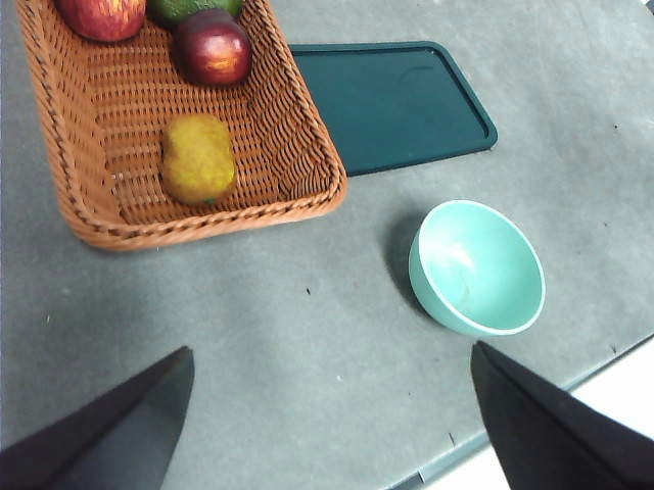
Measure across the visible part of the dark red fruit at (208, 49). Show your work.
Physical span ~ 6.5 cm
Endpoints: (176, 58), (248, 40)
Apparent span = sqrt((248 - 176)**2 + (58 - 40)**2) = 74 px
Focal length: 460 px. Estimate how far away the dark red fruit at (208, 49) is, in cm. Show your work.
Distance = focal length * physical span / apparent span = 460 * 6.5 / 74 = 40.4 cm
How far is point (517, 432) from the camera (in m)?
0.10
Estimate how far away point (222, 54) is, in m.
0.38
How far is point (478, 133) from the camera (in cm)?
54.7
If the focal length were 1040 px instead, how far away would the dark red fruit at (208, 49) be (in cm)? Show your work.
Distance = focal length * physical span / apparent span = 1040 * 6.5 / 74 = 91.4 cm
